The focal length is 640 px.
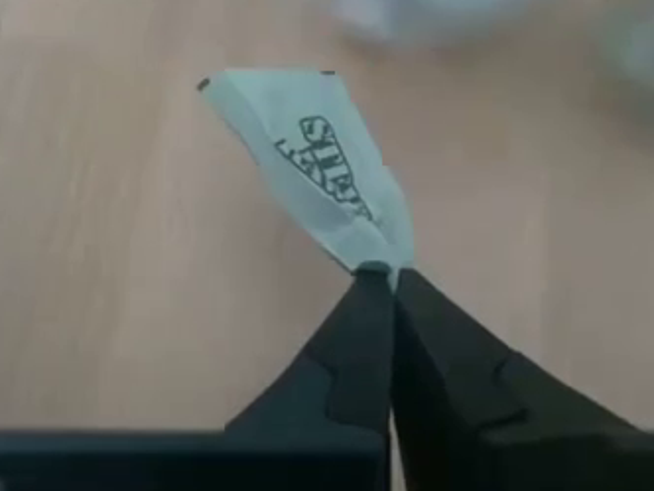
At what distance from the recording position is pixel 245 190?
14.7cm

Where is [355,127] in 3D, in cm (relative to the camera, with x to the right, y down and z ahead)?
(0.5, -2.2, 11.8)

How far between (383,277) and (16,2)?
0.397 feet

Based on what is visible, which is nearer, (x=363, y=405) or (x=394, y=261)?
(x=363, y=405)

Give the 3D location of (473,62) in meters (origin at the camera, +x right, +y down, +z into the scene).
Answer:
(0.037, -0.047, 0.161)

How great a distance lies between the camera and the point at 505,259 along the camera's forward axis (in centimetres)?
14.8

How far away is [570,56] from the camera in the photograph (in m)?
0.163

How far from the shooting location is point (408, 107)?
0.156 m

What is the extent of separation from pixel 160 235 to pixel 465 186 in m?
0.072

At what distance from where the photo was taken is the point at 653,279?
15.0 centimetres

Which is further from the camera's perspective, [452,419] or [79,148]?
[79,148]

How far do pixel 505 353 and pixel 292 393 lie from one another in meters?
0.026

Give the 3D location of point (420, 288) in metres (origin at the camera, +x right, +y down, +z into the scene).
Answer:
(0.014, 0.006, 0.098)

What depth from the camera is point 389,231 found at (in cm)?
11.4

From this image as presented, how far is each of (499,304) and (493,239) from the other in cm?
1.5

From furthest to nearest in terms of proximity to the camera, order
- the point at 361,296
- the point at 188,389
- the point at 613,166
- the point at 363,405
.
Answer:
the point at 613,166 > the point at 188,389 > the point at 361,296 > the point at 363,405

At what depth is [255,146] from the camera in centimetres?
11.1

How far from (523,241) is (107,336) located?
0.312 feet

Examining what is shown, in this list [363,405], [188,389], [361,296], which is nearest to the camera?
[363,405]

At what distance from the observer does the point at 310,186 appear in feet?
0.356

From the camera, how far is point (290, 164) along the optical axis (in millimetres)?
108

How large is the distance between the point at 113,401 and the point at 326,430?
0.288 ft

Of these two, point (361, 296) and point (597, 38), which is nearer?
point (361, 296)
